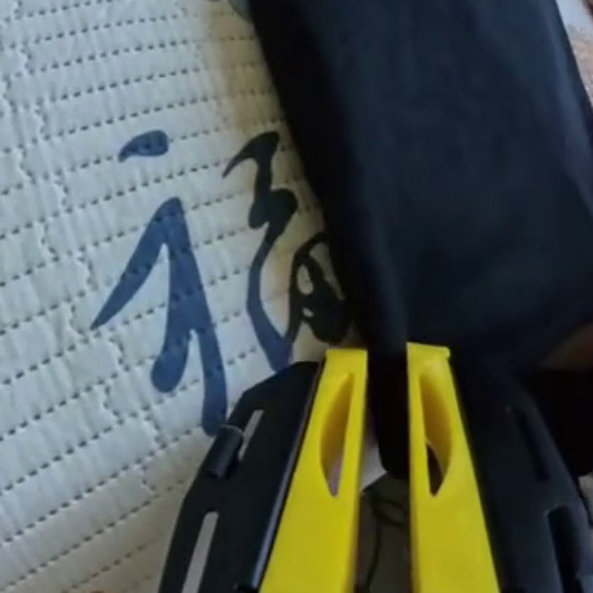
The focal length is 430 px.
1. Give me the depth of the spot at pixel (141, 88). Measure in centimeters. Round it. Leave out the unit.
16
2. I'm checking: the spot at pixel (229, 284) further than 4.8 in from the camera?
yes
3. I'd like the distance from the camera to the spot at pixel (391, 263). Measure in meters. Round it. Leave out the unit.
0.18
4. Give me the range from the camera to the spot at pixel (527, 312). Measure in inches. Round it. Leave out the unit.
8
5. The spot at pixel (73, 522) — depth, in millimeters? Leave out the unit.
122
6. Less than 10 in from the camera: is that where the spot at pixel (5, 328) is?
yes
